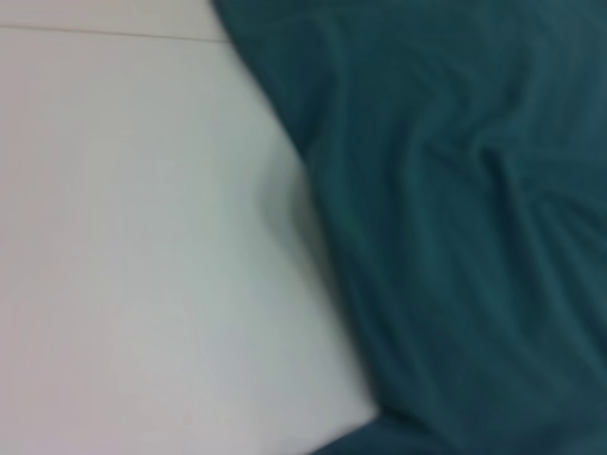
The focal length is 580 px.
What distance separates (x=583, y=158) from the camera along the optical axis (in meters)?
0.464

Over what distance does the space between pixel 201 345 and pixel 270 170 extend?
12.5 cm

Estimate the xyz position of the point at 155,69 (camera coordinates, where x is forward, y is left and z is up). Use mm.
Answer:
(371, 90, 103)

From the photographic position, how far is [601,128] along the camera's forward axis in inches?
19.86

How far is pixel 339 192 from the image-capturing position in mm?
348

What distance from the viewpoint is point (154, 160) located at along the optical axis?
0.325 metres

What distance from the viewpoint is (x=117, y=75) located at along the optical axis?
356 millimetres

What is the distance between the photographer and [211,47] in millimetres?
402

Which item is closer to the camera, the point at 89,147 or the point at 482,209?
the point at 89,147

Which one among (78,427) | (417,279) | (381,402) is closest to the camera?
(78,427)

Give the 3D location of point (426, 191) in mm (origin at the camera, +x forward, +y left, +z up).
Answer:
(379, -85, 26)

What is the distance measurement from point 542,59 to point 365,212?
31.3 cm

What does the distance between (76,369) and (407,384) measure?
0.155 metres

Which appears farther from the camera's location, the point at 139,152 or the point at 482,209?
the point at 482,209

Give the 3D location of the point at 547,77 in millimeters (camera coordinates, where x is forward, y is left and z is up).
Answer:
(528, -227, 140)

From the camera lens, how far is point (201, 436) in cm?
24.4

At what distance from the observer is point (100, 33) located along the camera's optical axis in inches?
14.78

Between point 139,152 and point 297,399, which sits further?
point 139,152

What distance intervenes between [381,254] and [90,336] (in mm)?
162

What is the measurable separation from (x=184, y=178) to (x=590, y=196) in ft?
0.982

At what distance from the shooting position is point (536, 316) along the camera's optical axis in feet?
1.118

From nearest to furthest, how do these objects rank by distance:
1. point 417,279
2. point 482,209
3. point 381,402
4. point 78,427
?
point 78,427 → point 381,402 → point 417,279 → point 482,209

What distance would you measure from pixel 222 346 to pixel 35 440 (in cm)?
8.5
